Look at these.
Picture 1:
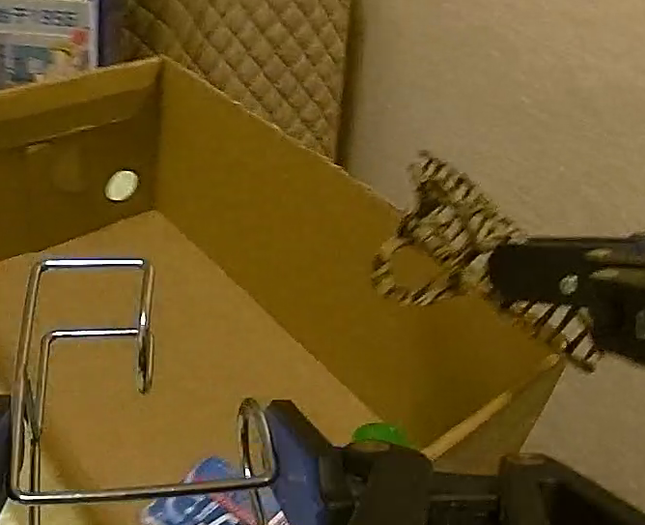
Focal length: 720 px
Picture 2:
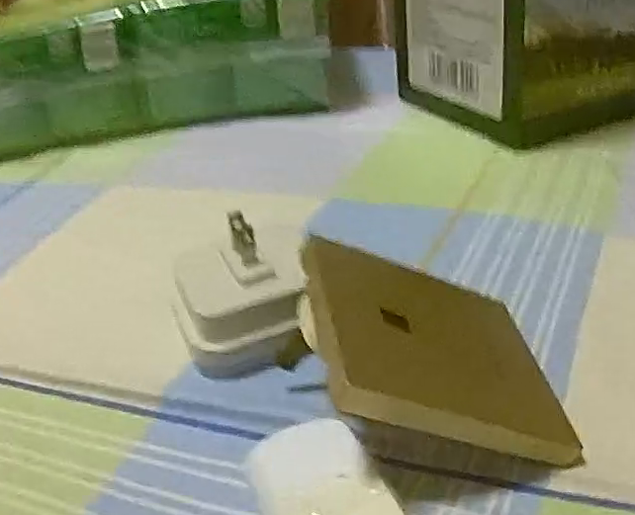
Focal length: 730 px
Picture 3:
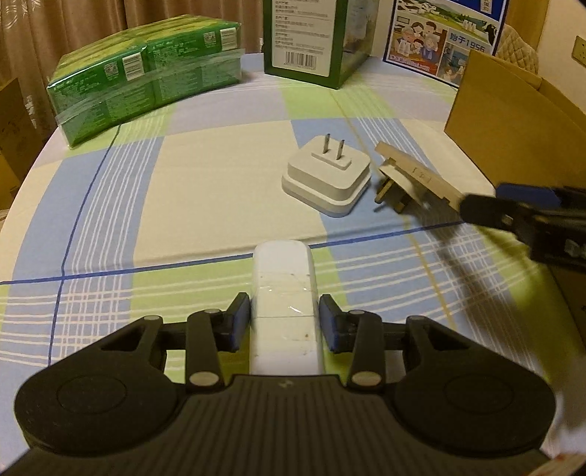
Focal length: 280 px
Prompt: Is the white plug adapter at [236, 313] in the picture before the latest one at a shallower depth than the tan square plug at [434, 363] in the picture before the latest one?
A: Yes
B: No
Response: B

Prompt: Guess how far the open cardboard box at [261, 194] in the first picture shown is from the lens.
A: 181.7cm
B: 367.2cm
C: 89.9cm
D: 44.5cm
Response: D

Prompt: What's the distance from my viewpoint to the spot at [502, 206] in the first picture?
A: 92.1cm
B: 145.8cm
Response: A

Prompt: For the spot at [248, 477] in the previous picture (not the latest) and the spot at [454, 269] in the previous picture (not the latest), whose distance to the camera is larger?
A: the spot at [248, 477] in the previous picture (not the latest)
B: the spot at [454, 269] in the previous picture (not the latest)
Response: B

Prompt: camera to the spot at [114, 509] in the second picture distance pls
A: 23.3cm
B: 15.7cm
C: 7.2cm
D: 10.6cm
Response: A

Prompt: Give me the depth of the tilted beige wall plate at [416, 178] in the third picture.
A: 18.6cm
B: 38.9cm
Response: A

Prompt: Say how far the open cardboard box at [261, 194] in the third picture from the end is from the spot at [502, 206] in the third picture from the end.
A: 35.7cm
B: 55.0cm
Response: B

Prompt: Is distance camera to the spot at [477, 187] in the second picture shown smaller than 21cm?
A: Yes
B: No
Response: B

